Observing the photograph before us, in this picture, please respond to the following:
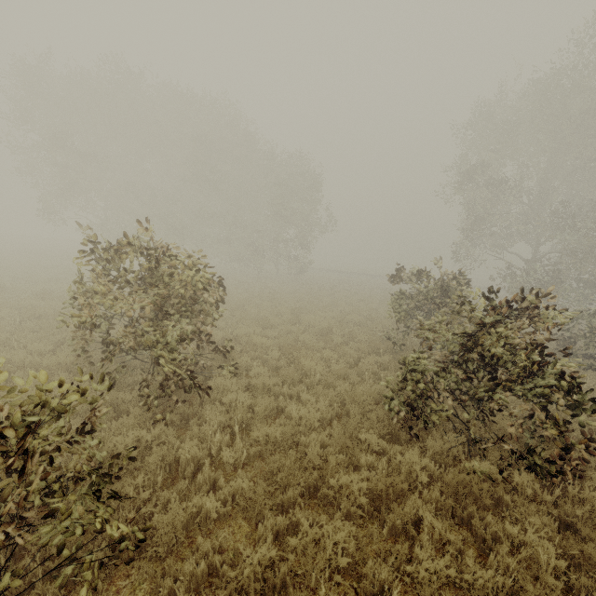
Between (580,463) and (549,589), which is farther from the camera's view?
(580,463)

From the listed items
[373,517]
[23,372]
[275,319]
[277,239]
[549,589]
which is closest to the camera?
[549,589]

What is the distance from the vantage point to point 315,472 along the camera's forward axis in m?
4.38

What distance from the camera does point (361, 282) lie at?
32312 mm

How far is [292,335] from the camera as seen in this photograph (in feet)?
37.1

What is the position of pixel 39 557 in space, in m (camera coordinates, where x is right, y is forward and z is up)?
(-2.89, 3.33, -2.90)

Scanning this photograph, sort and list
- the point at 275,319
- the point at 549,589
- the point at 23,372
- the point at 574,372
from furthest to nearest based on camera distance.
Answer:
the point at 275,319, the point at 23,372, the point at 574,372, the point at 549,589

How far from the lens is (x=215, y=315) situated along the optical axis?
21.9ft

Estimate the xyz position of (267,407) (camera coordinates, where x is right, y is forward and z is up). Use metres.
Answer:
(-0.62, 6.14, -2.25)

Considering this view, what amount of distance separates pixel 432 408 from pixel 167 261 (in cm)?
636

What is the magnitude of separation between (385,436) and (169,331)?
4856 mm

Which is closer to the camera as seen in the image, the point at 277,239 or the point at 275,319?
the point at 275,319

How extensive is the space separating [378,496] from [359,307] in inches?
558

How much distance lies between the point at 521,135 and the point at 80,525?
30.1 meters

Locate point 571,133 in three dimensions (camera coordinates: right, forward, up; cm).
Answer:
(1635, 1783, 983)

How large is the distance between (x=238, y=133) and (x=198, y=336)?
84.5 feet

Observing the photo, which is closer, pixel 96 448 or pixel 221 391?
pixel 96 448

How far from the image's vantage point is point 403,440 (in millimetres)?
6105

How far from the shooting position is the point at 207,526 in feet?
13.2

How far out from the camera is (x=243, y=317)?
509 inches

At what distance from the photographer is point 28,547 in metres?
3.31

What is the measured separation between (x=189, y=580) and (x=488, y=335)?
18.1 feet
